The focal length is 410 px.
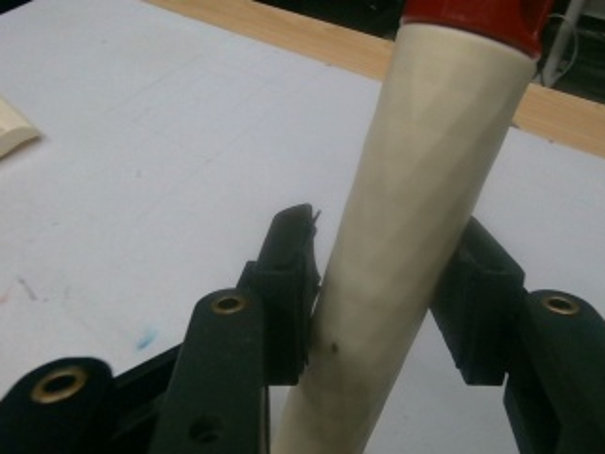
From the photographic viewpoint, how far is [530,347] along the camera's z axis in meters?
0.06

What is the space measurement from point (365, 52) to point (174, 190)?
250mm

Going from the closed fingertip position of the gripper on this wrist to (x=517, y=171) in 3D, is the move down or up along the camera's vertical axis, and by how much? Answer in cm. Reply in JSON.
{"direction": "up", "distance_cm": 4.5}

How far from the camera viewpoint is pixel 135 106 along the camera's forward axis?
1.184 ft

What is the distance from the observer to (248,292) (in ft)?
0.25

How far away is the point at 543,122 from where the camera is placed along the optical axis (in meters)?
0.32

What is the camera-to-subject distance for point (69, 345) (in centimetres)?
22.6

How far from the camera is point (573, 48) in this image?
4.240 ft

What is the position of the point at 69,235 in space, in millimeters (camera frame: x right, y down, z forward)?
(-148, 5, 275)

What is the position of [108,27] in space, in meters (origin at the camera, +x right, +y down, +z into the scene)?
(-0.208, -0.216, 0.461)

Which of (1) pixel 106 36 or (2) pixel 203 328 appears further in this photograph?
(1) pixel 106 36

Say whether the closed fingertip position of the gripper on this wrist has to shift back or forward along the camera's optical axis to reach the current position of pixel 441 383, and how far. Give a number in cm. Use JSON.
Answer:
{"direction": "forward", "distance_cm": 7.9}

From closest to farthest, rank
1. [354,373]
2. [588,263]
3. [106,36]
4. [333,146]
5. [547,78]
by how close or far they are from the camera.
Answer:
[354,373] → [588,263] → [333,146] → [106,36] → [547,78]

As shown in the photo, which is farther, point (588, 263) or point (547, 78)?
point (547, 78)

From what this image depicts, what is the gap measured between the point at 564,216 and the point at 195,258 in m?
0.23

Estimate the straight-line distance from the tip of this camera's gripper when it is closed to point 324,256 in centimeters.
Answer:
13.4

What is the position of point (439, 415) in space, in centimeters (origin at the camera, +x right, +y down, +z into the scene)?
(6.2, 8.5, 18.1)

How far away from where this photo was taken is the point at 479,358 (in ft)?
0.25

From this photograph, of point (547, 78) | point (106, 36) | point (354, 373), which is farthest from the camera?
point (547, 78)

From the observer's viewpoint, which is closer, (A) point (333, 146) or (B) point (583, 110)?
(A) point (333, 146)

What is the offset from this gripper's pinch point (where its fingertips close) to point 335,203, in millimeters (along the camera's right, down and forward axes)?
(4, -22, 158)

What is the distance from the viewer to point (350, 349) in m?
0.09

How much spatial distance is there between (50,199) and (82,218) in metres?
0.04

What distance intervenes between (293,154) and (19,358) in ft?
0.66

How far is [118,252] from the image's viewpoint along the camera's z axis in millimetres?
262

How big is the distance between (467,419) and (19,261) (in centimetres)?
27.0
